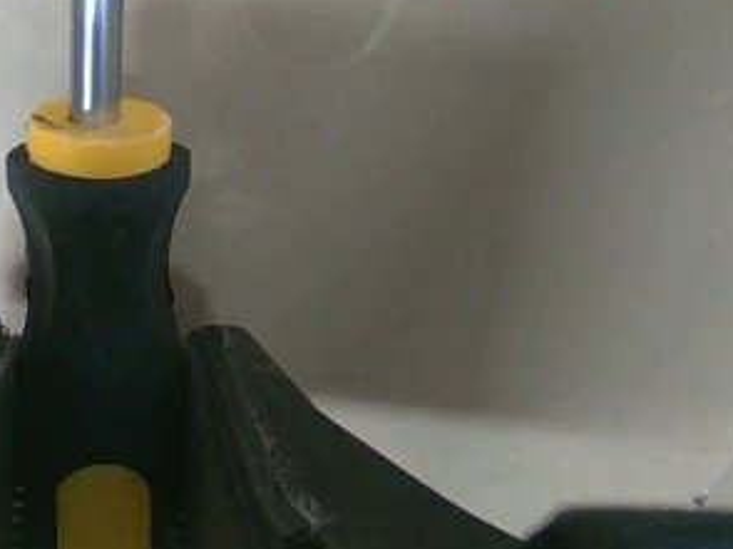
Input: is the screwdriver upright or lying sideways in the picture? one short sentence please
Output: it's upright in the picture, with its handle at the bottom.
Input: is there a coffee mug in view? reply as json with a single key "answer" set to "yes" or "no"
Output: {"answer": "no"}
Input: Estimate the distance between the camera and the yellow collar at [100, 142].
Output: 11.5 centimeters
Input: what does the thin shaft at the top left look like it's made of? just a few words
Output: shiny metal
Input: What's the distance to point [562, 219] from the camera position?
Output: 15.0 centimeters
